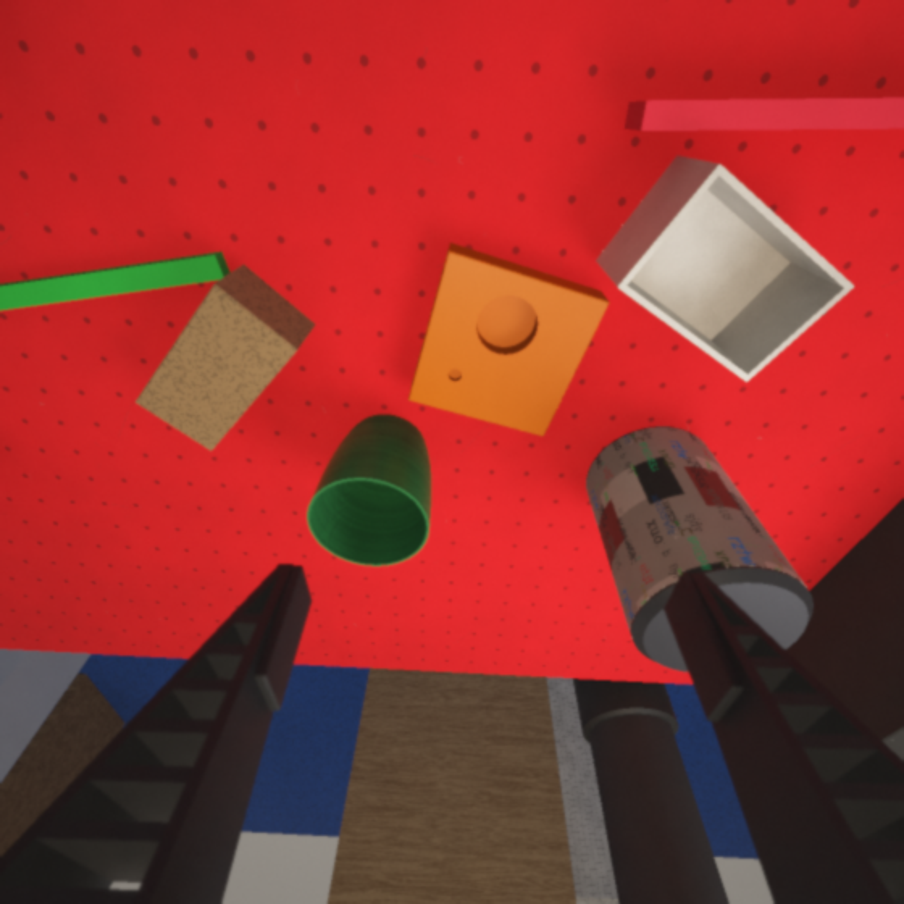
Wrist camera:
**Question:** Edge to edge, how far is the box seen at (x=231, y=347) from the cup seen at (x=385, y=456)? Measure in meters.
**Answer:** 0.047 m

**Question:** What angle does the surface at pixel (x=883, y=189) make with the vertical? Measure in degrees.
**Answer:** 90 degrees

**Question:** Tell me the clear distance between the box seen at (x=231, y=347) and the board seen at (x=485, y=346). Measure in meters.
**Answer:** 0.055 m

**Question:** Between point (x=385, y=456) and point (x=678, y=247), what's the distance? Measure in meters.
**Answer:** 0.166 m

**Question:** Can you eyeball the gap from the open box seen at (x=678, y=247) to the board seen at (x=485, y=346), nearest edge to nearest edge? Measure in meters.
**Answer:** 0.009 m

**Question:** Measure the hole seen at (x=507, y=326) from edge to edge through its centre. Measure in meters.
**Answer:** 0.029 m

